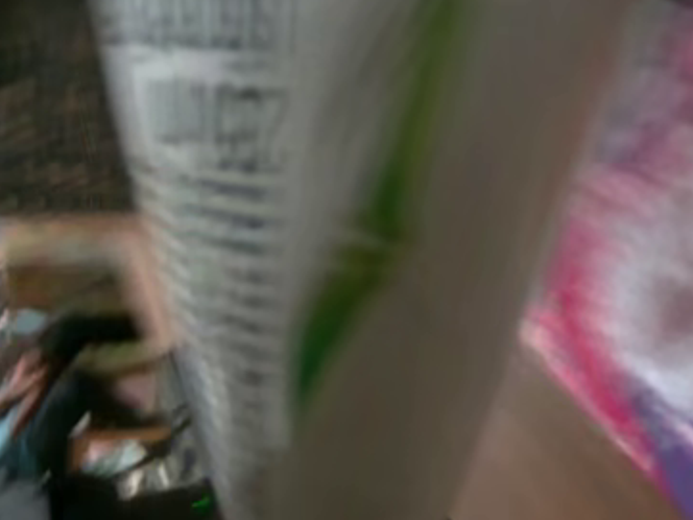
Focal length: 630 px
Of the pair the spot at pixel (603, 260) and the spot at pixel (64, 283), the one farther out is the spot at pixel (64, 283).
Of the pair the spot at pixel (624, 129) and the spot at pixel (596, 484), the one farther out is the spot at pixel (596, 484).
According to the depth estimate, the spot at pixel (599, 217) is 21 centimetres from the camera.
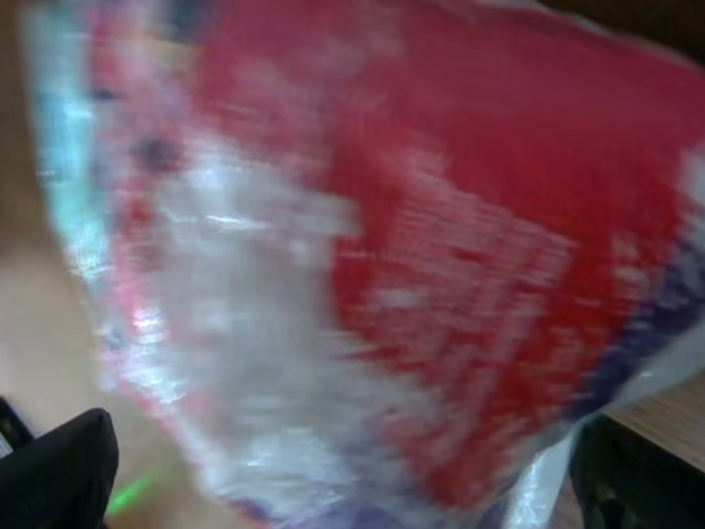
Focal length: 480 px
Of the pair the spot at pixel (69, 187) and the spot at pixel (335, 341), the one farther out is the spot at pixel (69, 187).
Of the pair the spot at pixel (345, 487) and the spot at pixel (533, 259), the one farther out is the spot at pixel (345, 487).
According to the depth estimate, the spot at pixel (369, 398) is 8 centimetres from the camera.
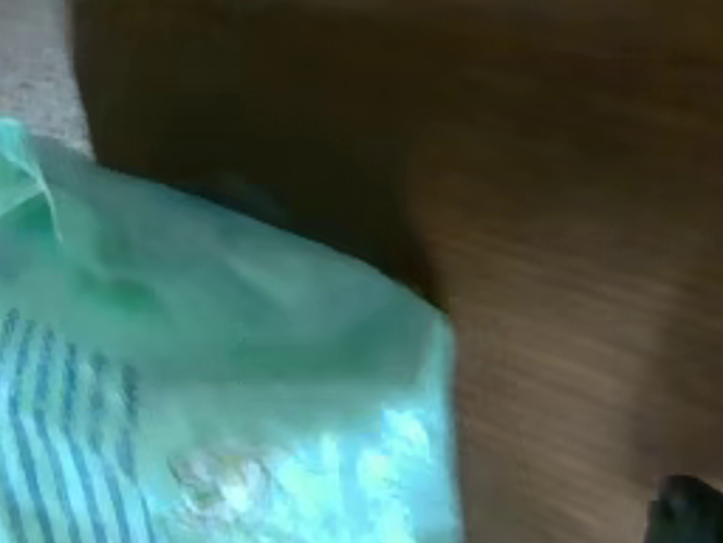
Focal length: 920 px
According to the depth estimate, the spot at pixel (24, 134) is 11 centimetres from the camera.
